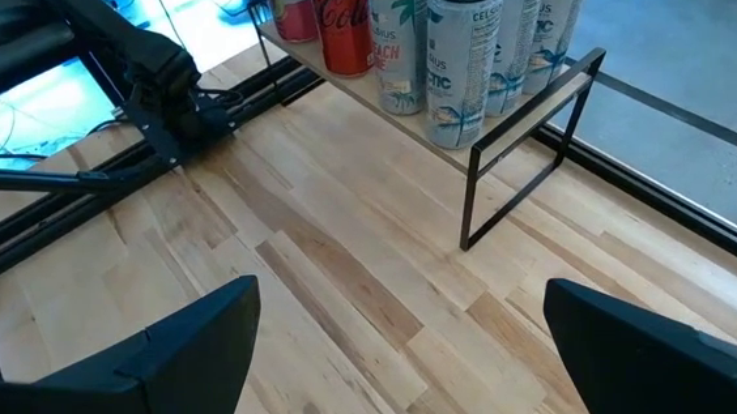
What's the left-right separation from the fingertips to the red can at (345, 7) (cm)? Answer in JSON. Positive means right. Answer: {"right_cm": -4.0}
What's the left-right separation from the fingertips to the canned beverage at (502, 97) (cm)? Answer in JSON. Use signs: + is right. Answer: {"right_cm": 11.8}
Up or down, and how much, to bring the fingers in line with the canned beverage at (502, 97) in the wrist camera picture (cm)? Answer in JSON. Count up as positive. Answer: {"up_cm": 2.3}
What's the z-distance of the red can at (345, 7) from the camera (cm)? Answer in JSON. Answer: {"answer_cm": 43.8}
